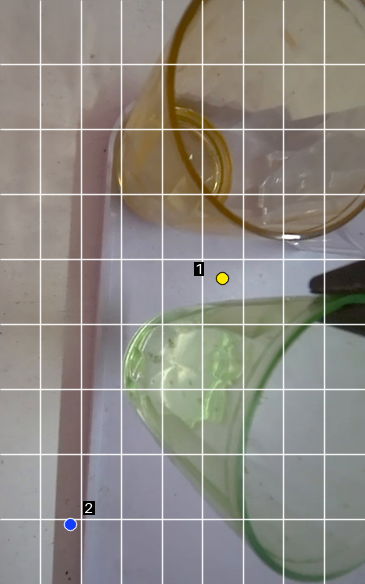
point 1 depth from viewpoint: 8.6 inches
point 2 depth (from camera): 7.6 inches
